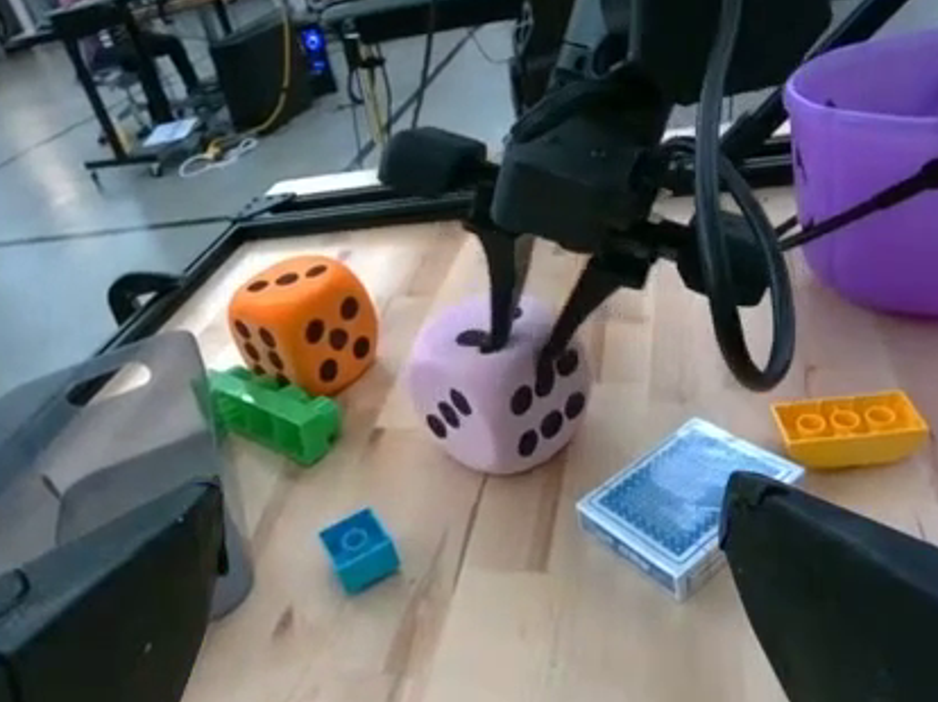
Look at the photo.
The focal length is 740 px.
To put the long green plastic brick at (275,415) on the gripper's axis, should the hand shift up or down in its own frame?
down
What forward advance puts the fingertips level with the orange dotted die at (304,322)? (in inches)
15.2 inches
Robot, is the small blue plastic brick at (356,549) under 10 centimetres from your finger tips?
nope
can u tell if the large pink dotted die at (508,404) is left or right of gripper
right
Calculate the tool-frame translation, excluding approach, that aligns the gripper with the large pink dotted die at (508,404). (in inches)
1.6 inches right / 3.5 inches down
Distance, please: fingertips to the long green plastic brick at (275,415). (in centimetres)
37.7 centimetres
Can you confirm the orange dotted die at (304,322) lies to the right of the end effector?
nope
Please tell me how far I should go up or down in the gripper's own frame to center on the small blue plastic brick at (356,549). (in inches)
6.1 inches down
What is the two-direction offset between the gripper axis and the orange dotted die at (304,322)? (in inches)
3.3 inches left / 3.2 inches down
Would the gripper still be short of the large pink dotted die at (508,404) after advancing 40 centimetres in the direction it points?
nope
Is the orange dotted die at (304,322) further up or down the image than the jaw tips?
up
